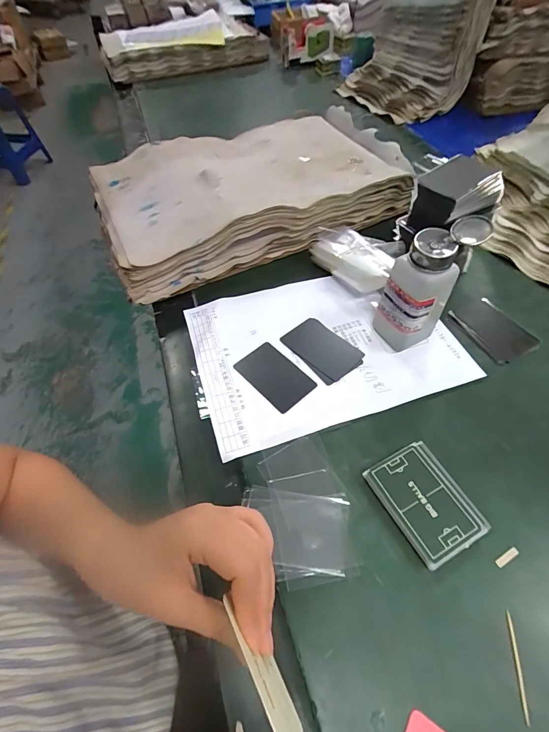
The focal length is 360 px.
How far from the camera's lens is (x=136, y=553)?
8.94 inches

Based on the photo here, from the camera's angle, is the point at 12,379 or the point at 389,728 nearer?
the point at 389,728

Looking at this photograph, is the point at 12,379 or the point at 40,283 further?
the point at 40,283

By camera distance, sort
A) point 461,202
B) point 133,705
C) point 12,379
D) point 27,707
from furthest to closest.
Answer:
point 12,379 → point 461,202 → point 133,705 → point 27,707

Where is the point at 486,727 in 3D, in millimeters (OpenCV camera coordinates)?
(140, 238, 237)

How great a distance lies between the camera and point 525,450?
0.336 m

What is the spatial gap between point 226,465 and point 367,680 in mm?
193

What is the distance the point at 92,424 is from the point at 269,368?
106.3 cm

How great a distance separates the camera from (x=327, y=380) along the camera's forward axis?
0.398 meters

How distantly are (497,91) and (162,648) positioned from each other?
3.676ft

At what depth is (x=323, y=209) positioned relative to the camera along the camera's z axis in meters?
0.496

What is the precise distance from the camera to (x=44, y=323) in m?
1.548

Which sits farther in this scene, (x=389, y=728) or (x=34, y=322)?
(x=34, y=322)

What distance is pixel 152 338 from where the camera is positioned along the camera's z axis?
4.874 ft

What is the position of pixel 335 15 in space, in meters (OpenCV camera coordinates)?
(0.213, -1.220, 1.251)

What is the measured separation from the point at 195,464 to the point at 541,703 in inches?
12.22

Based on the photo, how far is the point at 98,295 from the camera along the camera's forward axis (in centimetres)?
164.9

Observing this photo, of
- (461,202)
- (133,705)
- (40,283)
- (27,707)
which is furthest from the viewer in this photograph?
(40,283)

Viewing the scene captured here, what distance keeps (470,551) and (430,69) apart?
97.7 cm

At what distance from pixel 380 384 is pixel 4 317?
1743 millimetres

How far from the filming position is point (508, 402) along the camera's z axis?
1.205 feet

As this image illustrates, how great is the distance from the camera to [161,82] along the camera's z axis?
3.345 feet

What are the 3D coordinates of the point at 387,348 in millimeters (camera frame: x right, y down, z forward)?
(134, -21, 425)
